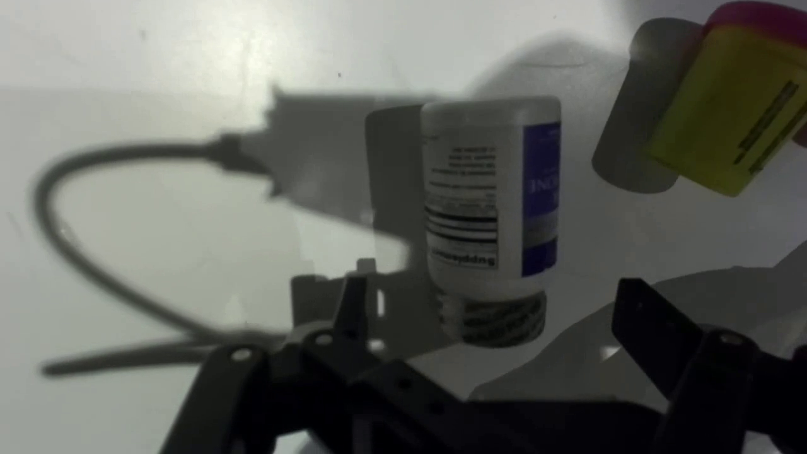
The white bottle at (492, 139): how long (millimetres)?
Approximately 66 millimetres
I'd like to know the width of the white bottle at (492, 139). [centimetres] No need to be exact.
Approximately 4 centimetres
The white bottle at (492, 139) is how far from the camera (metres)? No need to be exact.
Approximately 0.14 metres
